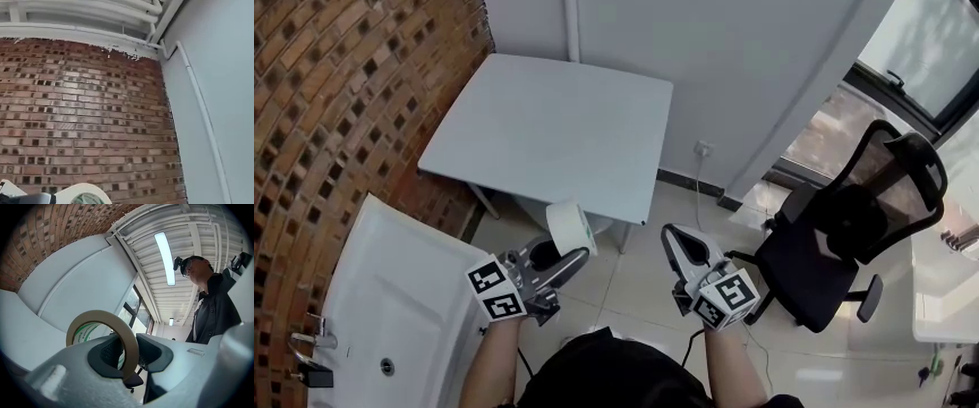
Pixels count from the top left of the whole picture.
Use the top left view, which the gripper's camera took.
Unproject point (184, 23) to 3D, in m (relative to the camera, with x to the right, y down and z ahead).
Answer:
(0.543, -0.812, 1.385)

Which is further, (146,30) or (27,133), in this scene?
(146,30)

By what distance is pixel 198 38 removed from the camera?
115.0 centimetres

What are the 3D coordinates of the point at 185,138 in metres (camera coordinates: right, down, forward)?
(0.471, 0.282, 1.081)

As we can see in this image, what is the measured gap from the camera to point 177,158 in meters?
1.089

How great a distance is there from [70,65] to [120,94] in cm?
51.8

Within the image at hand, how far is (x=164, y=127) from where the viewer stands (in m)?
1.233

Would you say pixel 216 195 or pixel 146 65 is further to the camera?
pixel 146 65

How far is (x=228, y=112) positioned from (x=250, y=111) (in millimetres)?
148

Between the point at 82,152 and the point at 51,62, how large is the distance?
0.849 metres

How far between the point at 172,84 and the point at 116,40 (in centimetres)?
83.5

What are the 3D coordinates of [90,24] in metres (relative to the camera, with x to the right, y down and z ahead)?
(-0.462, -0.960, 1.816)

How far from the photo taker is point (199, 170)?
0.859 metres

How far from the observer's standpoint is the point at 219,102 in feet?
2.725

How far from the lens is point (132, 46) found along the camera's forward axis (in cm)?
175.0

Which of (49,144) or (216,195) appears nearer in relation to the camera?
(216,195)

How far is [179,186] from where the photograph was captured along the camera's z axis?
37.32 inches

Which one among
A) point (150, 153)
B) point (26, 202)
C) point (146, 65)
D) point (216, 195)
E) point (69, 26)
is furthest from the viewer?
point (146, 65)

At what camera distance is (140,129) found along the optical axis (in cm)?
114.4

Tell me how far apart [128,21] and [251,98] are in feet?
5.455

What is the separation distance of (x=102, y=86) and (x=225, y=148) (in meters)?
1.046

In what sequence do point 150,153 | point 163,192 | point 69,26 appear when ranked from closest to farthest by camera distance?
point 163,192 → point 150,153 → point 69,26

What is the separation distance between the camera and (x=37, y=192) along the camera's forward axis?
71.1 cm
